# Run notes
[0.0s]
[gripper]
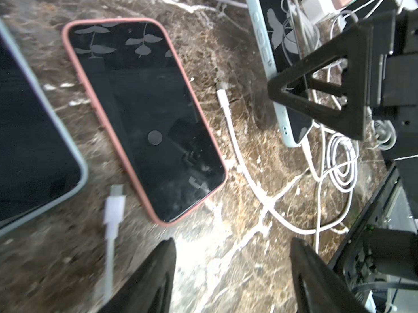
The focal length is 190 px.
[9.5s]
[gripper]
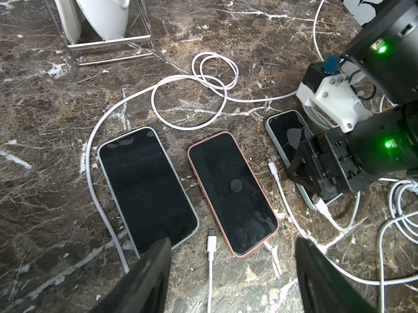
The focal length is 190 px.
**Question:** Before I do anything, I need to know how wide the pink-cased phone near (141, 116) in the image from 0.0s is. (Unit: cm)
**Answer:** 7.5

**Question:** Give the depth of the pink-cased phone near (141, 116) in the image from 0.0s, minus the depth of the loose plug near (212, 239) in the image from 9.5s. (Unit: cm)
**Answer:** -9.0

